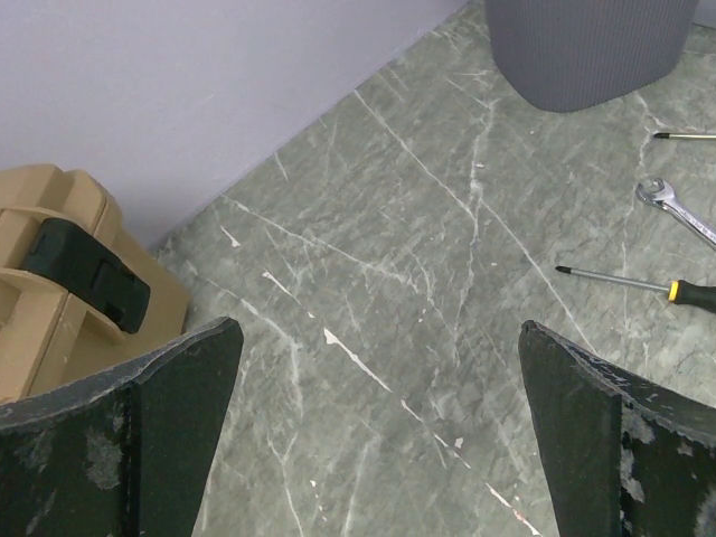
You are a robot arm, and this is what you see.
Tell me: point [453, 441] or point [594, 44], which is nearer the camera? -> point [453, 441]
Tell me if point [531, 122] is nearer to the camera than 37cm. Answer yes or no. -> no
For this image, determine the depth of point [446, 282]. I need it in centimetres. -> ~48.0cm
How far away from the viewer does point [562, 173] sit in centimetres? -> ~51.3cm
